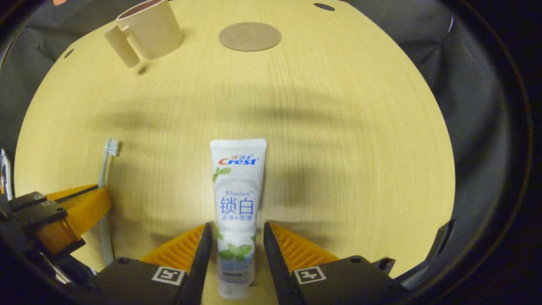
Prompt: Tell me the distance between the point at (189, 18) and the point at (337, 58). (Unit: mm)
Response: 282 mm

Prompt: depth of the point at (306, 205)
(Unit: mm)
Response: 152 mm

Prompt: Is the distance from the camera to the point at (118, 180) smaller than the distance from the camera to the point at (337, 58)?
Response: yes

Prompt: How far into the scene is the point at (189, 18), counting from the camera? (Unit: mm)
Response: 221 mm

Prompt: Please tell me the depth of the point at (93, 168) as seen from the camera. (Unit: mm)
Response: 134 mm

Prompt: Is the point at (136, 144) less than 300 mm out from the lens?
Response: yes

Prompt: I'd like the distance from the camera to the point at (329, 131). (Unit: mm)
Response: 174 mm

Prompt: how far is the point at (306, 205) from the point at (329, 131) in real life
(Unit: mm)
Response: 84 mm

